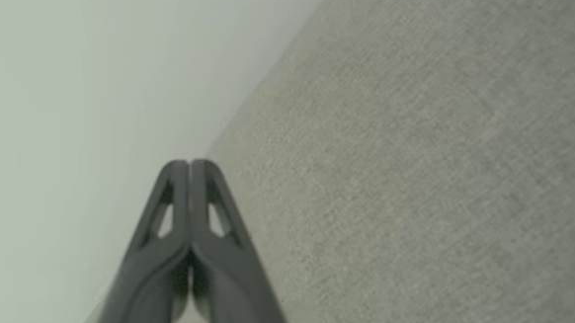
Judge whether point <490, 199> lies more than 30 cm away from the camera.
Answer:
No
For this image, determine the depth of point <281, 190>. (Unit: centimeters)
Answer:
32 cm or so.
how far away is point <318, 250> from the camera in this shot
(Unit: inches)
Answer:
It's 10 in away.
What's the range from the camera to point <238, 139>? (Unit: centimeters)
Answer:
Approximately 42 cm.
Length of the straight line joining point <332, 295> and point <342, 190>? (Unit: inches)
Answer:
That's roughly 2 in.
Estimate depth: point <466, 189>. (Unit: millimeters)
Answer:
About 209 mm.
